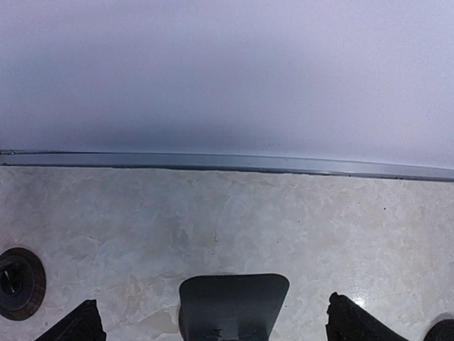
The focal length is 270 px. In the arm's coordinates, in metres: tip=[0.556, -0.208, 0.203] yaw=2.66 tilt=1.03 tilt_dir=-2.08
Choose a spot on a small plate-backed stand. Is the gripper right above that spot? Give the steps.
Small plate-backed stand: at (228, 313)
Spot straight below the gripper: (207, 326)
Offset right in the picture ≈ 0.014 m
Offset up in the picture ≈ 0.007 m
Picture right, in the arm's axes = (cos(yaw), sin(yaw)) = (cos(2.66), sin(2.66)) = (-0.886, 0.463)
Picture up, in the arm's axes = (-sin(yaw), cos(yaw)) = (-0.463, -0.886)
Move = offset right × picture right + offset up × picture up = 0.014 × (-0.886, 0.463) + 0.007 × (-0.463, -0.886) = (-0.016, 0.000) m
New position = tip + move = (0.556, -0.208) + (-0.016, 0.000) = (0.540, -0.208) m
Length of the move = √((-0.016)² + 0.000²) = 0.016 m
Lined up (within 0.02 m)? 0.016 < 0.02, so yes
